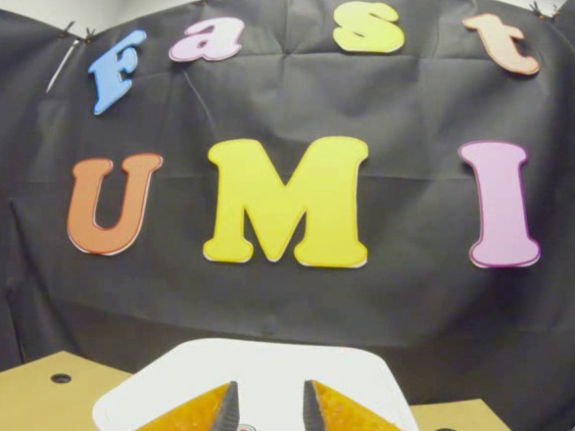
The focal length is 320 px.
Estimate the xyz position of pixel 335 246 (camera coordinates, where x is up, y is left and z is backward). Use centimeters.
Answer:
(-7.1, -10.0, -63.7)

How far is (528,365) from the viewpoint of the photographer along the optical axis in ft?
1.58

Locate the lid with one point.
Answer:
(265,383)

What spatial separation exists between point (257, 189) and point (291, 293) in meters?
0.27

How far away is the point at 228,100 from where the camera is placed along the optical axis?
74.0 centimetres

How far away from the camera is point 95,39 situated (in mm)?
905

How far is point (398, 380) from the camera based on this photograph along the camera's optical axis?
55.9 centimetres

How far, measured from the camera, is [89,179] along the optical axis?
0.78 metres

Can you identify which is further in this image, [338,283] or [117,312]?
[117,312]

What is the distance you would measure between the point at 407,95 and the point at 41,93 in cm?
131.8

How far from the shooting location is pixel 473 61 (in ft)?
2.02

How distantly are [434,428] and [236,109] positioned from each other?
0.94 meters

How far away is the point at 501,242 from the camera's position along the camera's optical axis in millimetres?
527

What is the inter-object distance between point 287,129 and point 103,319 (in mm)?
737

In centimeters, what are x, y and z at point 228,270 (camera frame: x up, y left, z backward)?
(-13.8, 13.1, -67.4)

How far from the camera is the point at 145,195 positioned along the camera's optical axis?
2.432ft

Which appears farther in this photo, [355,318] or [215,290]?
[215,290]

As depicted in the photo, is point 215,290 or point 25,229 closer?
point 215,290
